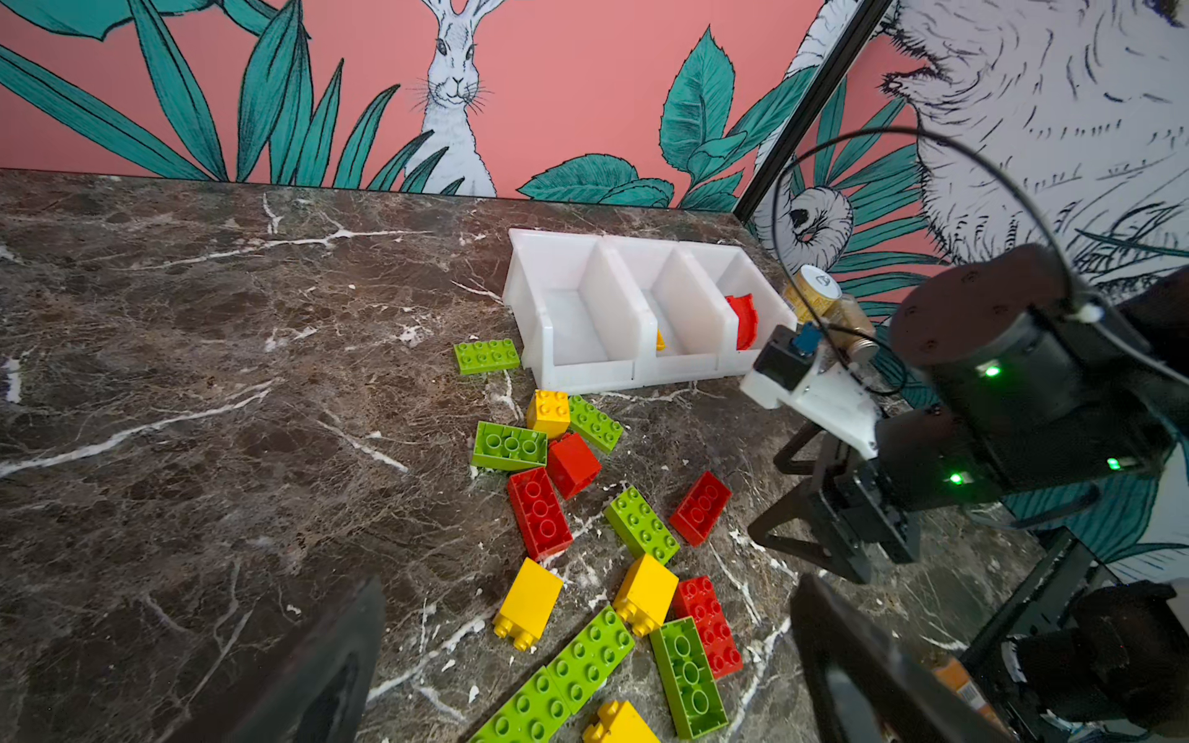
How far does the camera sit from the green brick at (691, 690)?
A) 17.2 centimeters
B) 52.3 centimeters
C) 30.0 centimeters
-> C)
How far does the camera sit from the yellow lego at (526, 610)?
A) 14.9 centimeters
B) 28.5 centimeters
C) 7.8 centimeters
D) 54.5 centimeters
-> B)
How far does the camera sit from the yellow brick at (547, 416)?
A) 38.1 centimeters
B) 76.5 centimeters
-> A)
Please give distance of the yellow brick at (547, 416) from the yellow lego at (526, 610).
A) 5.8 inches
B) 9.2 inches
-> A)
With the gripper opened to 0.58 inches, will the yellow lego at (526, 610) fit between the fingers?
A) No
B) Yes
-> A)
